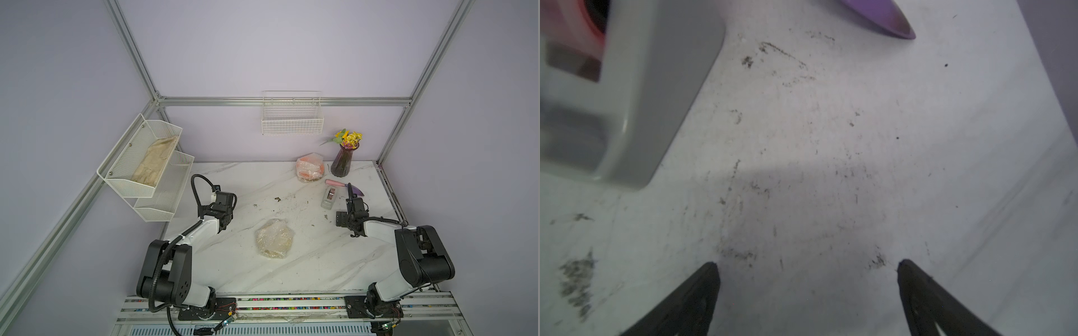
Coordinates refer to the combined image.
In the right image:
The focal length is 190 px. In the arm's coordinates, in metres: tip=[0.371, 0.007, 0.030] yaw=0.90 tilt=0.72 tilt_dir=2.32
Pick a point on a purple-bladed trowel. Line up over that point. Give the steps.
Purple-bladed trowel: at (883, 17)
Where the gripper would land: (803, 265)
Offset right in the image: about 0.055 m
Offset up in the image: about 0.157 m
Image right, in the arm's axes = (cos(yaw), sin(yaw)) = (cos(0.90), sin(0.90)) = (0.622, 0.783)
Image up, in the arm's axes = (-sin(yaw), cos(yaw)) = (-0.783, 0.622)
Move = offset right * image right + offset up * image up = 0.055 * (0.622, 0.783) + 0.157 * (-0.783, 0.622) = (-0.089, 0.141) m
Target = tip + move = (0.371, 0.007) + (-0.089, 0.141) = (0.282, 0.148) m
Length of the move = sqrt((-0.089)^2 + 0.141^2) = 0.167 m
Lined up already (within 0.02 m)? 0.167 >= 0.02, so no
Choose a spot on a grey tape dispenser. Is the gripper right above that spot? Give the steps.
Grey tape dispenser: at (627, 101)
Where the gripper would land: (803, 265)
Offset right in the image: about -0.082 m
Offset up in the image: about 0.070 m
Image right, in the arm's axes = (cos(yaw), sin(yaw)) = (cos(0.90), sin(0.90)) = (0.622, 0.783)
Image up, in the arm's axes = (-sin(yaw), cos(yaw)) = (-0.783, 0.622)
Move = offset right * image right + offset up * image up = -0.082 * (0.622, 0.783) + 0.070 * (-0.783, 0.622) = (-0.106, -0.021) m
Target = tip + move = (0.371, 0.007) + (-0.106, -0.021) = (0.265, -0.014) m
Length of the move = sqrt((-0.106)^2 + (-0.021)^2) = 0.108 m
Lined up (within 0.02 m)? 0.108 >= 0.02, so no
